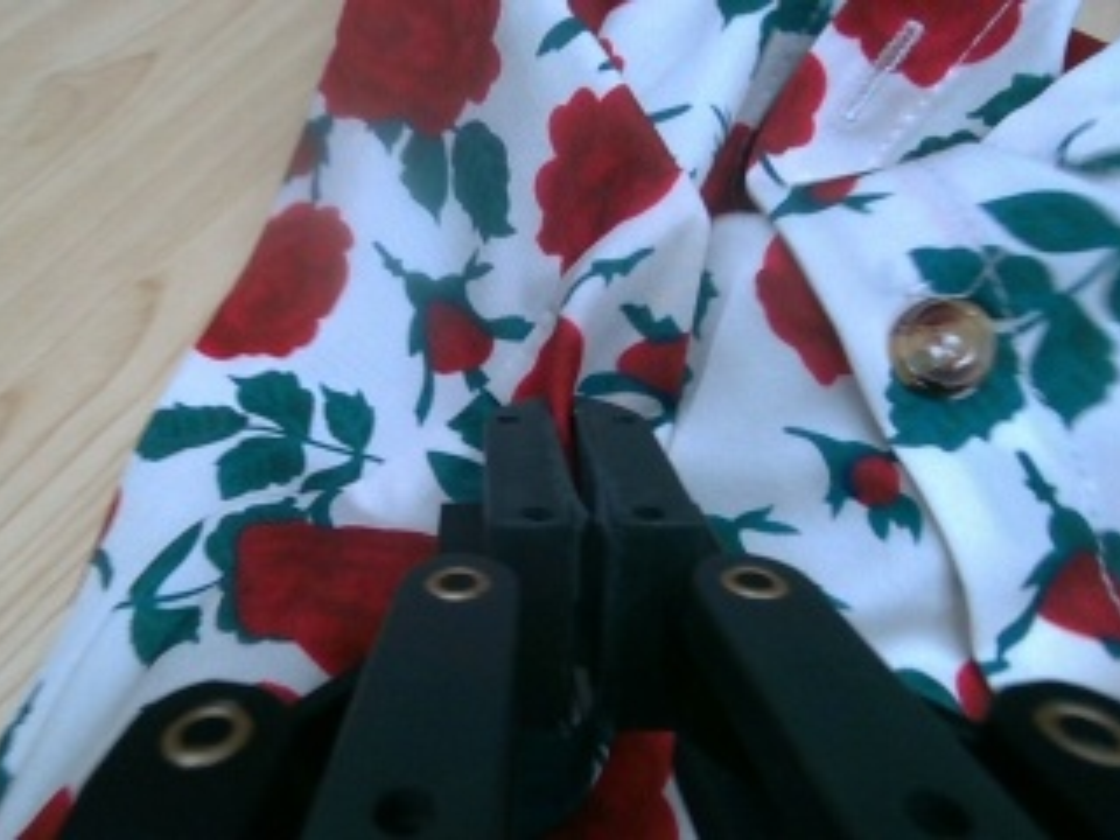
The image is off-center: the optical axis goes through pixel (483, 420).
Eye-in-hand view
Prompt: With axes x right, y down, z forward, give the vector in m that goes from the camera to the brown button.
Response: (0.062, -0.010, 0.102)

